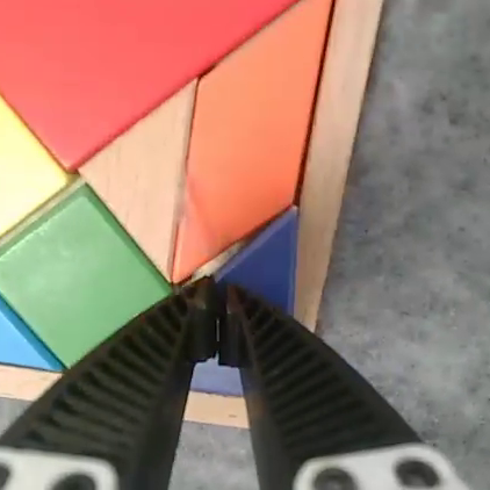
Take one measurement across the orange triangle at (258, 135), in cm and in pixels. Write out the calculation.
Physical span: about 2.8 cm
Opposite edges: (192, 123), (307, 144)
Span in the image = sqrt((307 - 192)^2 + (144 - 123)^2) = 117 px
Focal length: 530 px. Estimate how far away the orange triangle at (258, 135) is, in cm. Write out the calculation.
Depth = focal length * physical span / span in the image = 530 * 2.8 / 117 = 12.7 cm
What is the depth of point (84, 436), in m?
0.081
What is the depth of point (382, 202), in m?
0.132
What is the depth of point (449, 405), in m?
0.146
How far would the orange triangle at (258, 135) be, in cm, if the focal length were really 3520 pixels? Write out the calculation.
Depth = focal length * physical span / span in the image = 3520 * 2.8 / 117 = 84.2 cm
